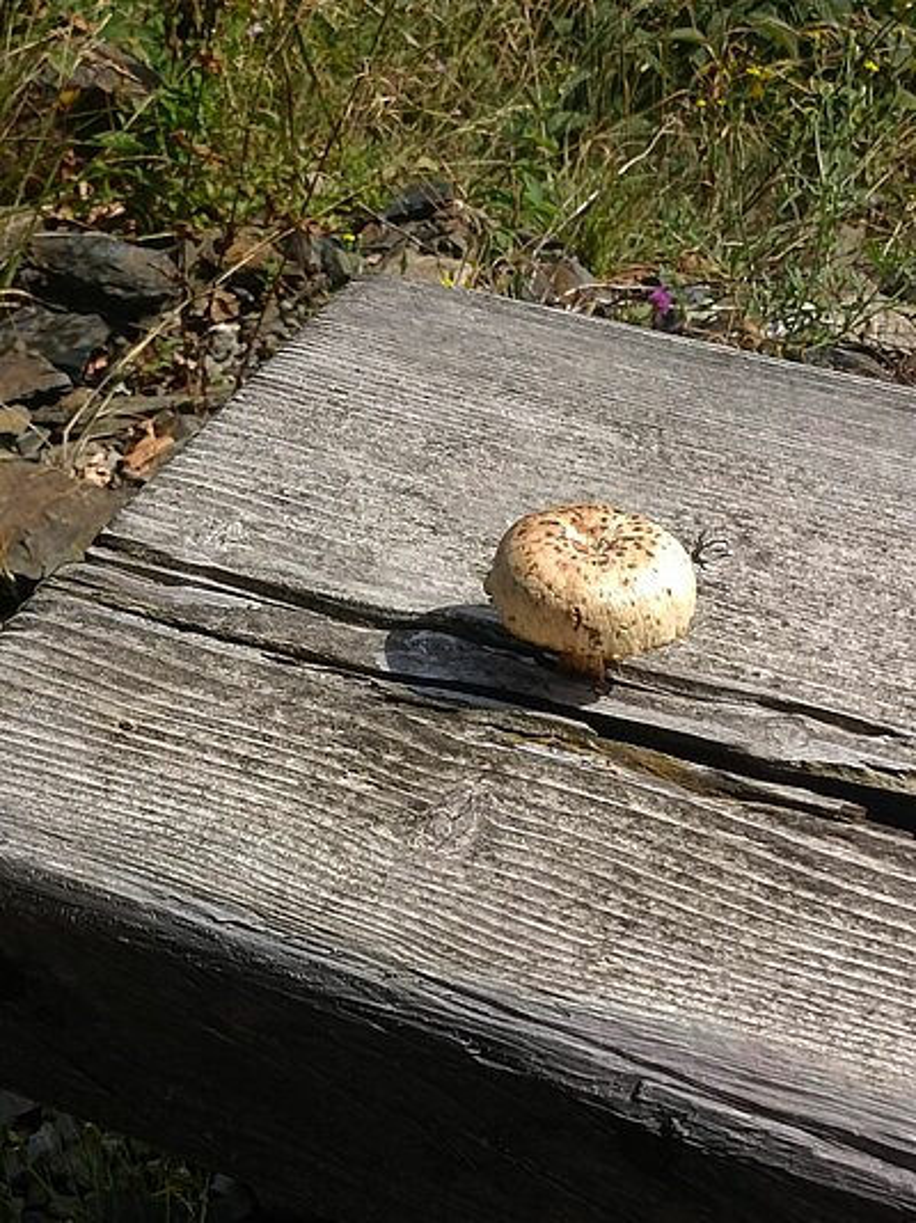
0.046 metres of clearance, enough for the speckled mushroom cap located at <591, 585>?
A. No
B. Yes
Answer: A
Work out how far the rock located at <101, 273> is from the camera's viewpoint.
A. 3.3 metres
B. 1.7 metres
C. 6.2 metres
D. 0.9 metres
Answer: B
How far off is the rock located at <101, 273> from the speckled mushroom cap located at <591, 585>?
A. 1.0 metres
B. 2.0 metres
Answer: A
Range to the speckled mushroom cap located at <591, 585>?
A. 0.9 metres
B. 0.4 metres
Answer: A
